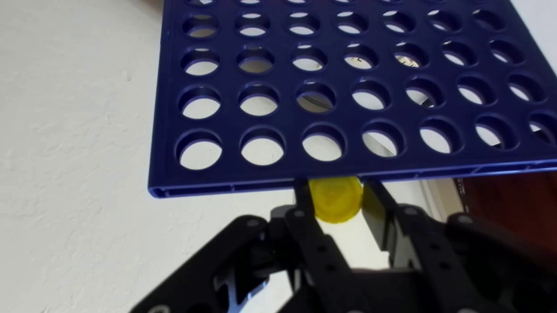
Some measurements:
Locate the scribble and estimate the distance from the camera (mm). Not in the image.
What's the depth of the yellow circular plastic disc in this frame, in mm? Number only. 160
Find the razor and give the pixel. No razor in view.
